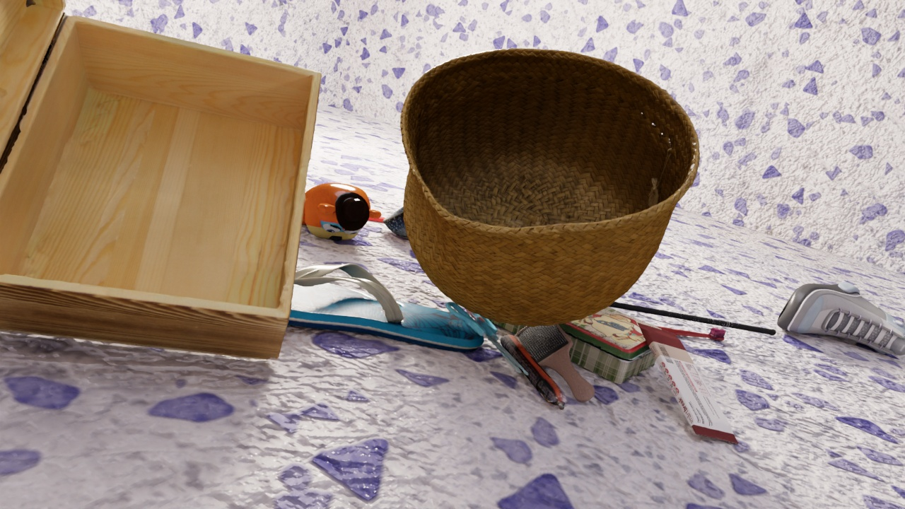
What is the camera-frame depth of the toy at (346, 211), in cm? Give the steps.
Opposite edges: (303, 213), (381, 213)
Real size across the view ≈ 12.0 cm
Size in the image = 381 - 303 = 78 px
Focal length ≈ 650 px
Depth = focal length · real size / size in the image = 650 · 12.0 / 78 = 100.0 cm
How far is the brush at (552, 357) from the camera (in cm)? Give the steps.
Opposite edges: (527, 326), (591, 398)
Real size across the view ≈ 10.3 cm
Size in the image = √((591 - 527)² + (398 - 326)²) = 96 px
Depth = focal length · real size / size in the image = 650 · 10.3 / 96 = 69.7 cm
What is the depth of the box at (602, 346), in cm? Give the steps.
Opposite edges: (590, 315), (624, 382)
Real size across the view ≈ 9.2 cm
Size in the image = √((624 - 590)² + (382 - 315)²) = 75 px
Depth = focal length · real size / size in the image = 650 · 9.2 / 75 = 79.7 cm
